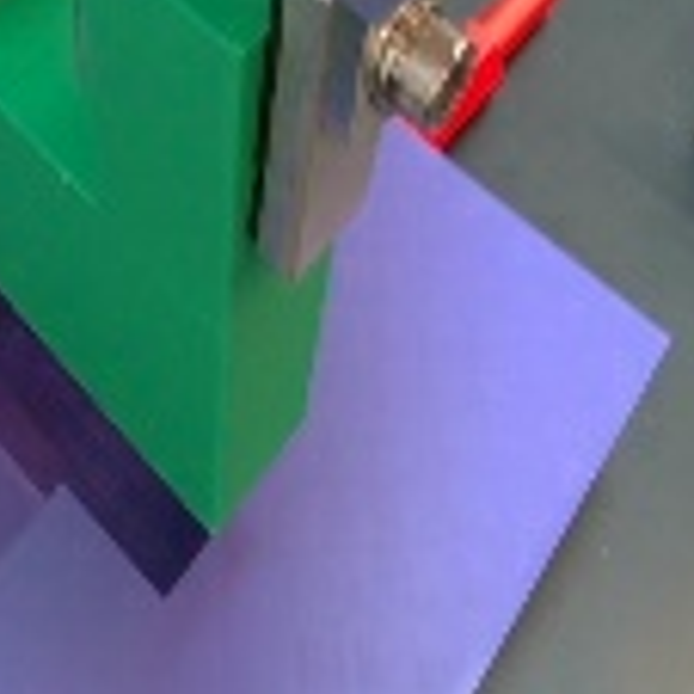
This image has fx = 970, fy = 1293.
In this image, which is closer: pixel (629,371) or pixel (21,261)?
A. pixel (21,261)
B. pixel (629,371)
A. pixel (21,261)
In this image, which is closer: pixel (310,95) or pixel (15,168)?
A. pixel (310,95)
B. pixel (15,168)
A. pixel (310,95)
In this image, which is closer: pixel (89,574) or pixel (666,119)?
A. pixel (89,574)
B. pixel (666,119)
A. pixel (89,574)
How far does pixel (193,451) lie from the point of view of this shot?
A. 4.3 cm
B. 2.1 cm
C. 17.7 cm
D. 8.7 cm
C. 17.7 cm
